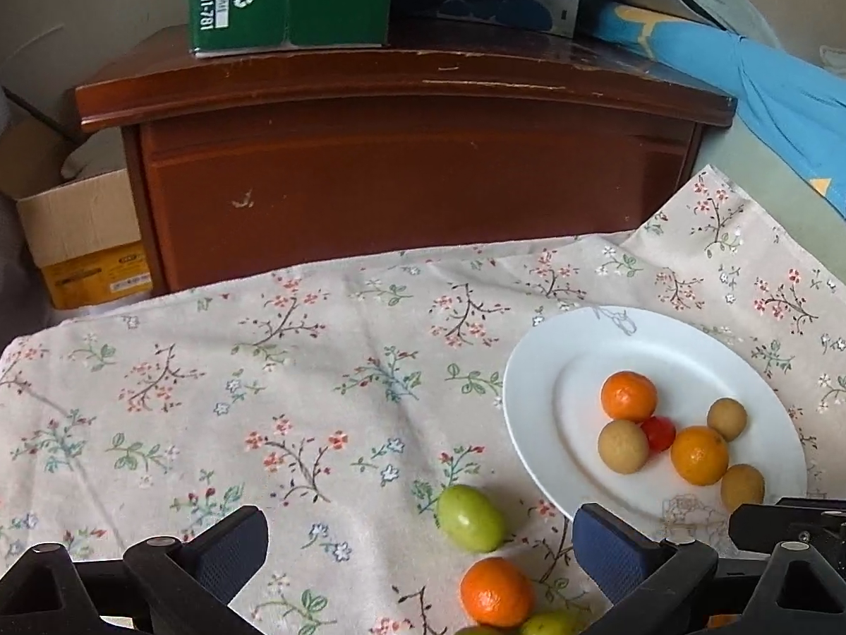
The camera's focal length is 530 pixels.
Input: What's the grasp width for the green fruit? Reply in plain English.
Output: The green fruit: about 0.025 m.
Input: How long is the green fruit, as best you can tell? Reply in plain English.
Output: Probably 0.036 m.
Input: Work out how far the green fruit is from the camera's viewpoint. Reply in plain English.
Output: The green fruit sits about 0.226 m away.
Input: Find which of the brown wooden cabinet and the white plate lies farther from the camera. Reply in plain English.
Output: The brown wooden cabinet is further away.
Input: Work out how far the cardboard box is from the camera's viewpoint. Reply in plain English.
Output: It's about 0.393 m away.
